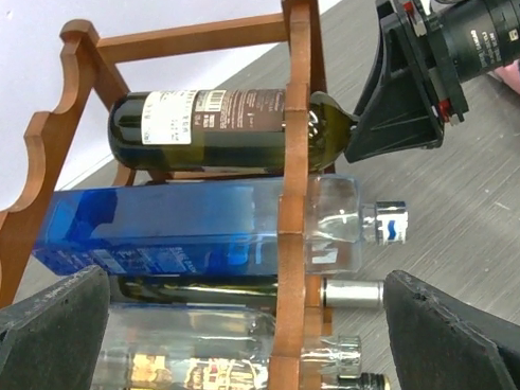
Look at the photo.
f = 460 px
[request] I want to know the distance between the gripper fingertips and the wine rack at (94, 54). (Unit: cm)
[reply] 35.9
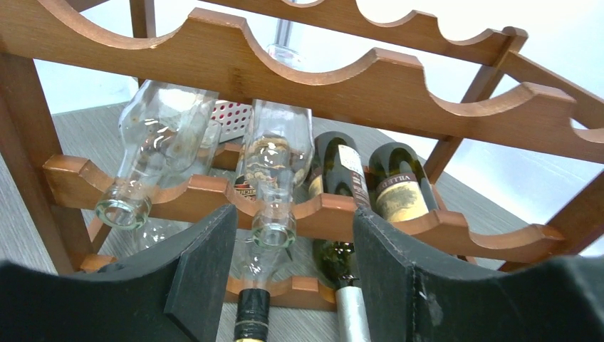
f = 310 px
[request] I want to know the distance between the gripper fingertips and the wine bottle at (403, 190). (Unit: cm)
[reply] 27.1
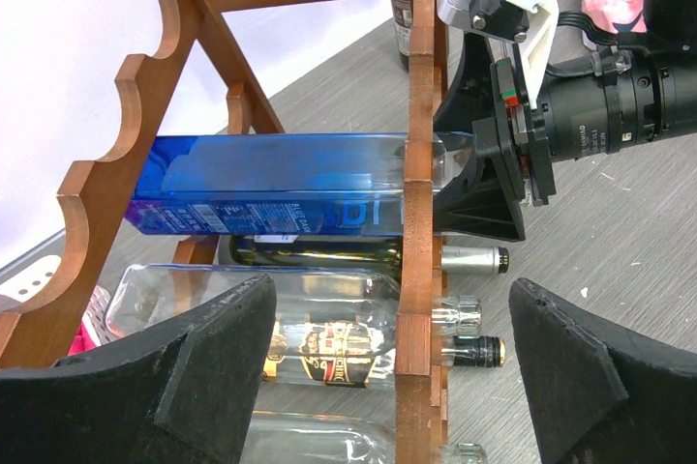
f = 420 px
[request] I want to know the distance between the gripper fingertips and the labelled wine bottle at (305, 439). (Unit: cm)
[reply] 14.9
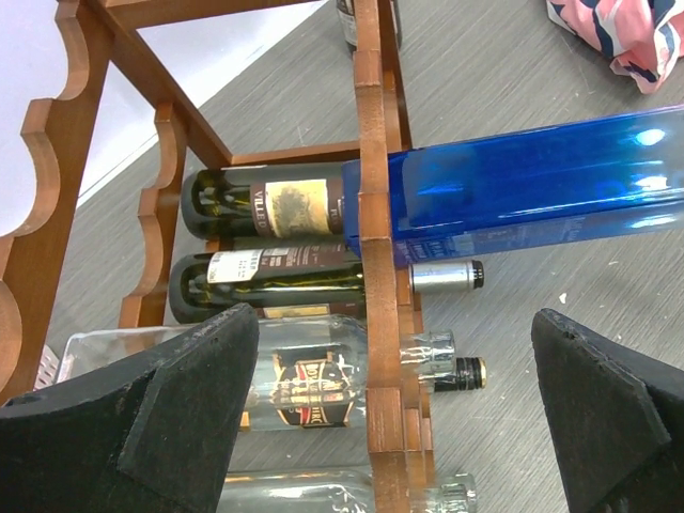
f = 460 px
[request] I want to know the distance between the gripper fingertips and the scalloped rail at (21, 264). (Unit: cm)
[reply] 22.9
